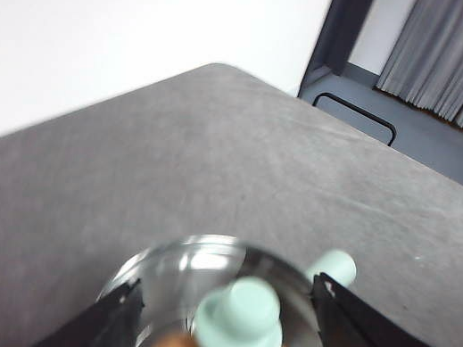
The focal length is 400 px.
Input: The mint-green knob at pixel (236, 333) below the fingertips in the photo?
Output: yes
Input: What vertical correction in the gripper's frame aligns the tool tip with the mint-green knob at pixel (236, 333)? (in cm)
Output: down by 7 centimeters
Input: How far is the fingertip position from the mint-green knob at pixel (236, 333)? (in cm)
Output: 9 centimeters
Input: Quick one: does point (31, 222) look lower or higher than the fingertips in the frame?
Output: higher
